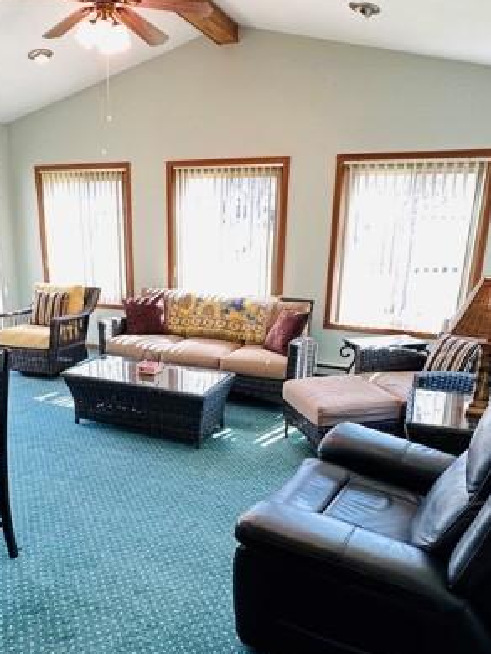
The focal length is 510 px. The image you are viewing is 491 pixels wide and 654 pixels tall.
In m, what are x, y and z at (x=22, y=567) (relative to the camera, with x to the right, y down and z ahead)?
(-0.99, 1.06, 2.09)

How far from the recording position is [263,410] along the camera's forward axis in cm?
416

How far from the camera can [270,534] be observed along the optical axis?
1535 millimetres

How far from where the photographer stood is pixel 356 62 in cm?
436

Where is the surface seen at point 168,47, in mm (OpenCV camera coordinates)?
(-743, -2523, 4885)

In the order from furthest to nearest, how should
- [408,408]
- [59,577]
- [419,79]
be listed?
[419,79] → [408,408] → [59,577]

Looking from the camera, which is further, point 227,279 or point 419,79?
point 227,279

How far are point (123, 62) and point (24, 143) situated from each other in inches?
61.0

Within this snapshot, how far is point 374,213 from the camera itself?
4.54 m

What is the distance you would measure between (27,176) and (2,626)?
508 centimetres

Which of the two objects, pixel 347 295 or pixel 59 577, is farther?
pixel 347 295

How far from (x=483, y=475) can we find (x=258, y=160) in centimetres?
381

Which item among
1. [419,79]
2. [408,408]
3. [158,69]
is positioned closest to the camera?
[408,408]

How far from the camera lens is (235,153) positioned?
4850 mm

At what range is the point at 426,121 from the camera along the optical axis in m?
4.27

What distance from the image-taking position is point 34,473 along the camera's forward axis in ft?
9.52

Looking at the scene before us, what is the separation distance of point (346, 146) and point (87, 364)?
9.11 feet

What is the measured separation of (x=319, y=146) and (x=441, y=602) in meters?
3.92

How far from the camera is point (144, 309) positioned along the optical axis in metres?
4.82

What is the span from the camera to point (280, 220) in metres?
4.79

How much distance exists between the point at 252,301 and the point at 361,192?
4.22 ft

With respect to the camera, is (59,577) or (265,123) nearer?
(59,577)

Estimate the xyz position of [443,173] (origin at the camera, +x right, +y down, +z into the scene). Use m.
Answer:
(1.53, -1.18, 4.32)
